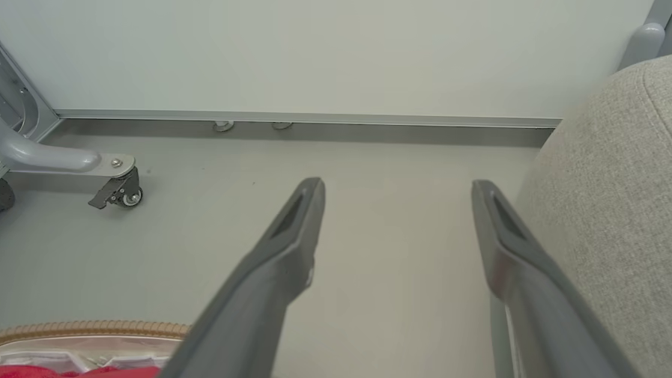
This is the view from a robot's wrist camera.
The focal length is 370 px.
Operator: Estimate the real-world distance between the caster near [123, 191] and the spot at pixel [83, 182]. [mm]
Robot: roughly 143 mm
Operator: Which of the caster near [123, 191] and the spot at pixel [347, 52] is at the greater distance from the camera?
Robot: The caster near [123, 191] lies farther out.
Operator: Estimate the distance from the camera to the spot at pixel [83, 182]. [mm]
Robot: Depth: 687 mm.
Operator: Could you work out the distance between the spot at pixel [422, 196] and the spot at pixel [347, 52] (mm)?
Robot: My estimate is 242 mm.
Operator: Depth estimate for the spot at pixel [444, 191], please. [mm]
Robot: Roughly 562 mm from the viewpoint.
